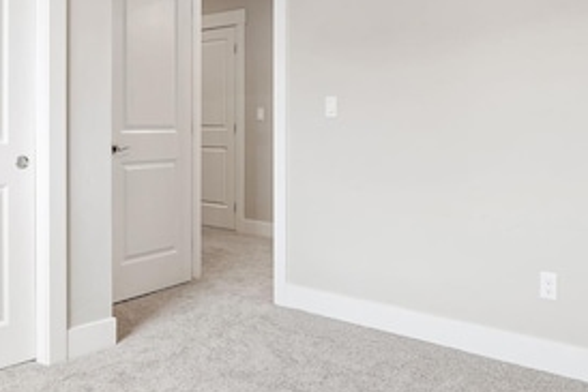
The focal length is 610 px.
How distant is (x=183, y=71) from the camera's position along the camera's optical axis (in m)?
3.99

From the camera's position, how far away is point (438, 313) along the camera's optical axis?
320 centimetres

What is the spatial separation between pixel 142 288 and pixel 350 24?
206cm

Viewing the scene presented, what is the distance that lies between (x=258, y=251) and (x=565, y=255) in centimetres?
285

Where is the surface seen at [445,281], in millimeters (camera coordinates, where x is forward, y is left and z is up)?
(3164, -726, -408)

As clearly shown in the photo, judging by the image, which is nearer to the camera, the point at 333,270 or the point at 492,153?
the point at 492,153

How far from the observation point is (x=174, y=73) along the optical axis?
12.9ft

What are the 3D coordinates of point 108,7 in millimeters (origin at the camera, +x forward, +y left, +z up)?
(2806, 912, 925)

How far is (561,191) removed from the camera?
2.81 metres

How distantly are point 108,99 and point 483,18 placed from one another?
6.05 feet

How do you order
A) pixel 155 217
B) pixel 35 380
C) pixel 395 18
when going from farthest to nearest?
pixel 155 217 → pixel 395 18 → pixel 35 380

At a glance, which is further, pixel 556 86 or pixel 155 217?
pixel 155 217

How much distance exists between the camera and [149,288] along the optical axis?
3894 millimetres

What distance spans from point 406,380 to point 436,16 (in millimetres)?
1729

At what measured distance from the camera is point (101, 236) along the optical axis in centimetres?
292

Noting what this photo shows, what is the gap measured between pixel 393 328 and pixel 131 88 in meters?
2.06

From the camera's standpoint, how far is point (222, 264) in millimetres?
4742

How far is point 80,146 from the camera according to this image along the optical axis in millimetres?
2769

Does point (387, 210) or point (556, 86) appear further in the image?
point (387, 210)

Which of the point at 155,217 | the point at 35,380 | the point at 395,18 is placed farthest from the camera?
the point at 155,217

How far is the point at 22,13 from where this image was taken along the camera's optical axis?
2529 mm

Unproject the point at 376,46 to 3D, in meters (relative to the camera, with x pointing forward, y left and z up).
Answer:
(3.27, -0.43, 0.82)

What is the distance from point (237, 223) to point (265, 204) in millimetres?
393
